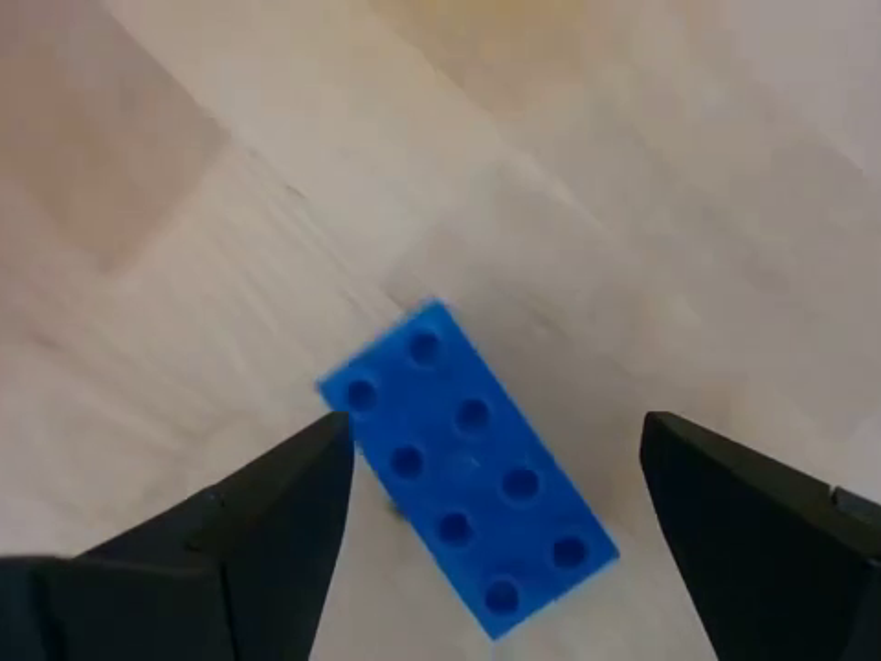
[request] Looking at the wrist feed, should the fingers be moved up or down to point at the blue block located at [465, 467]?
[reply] Down.
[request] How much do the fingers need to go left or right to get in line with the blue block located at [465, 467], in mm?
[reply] Left: 5 millimetres.
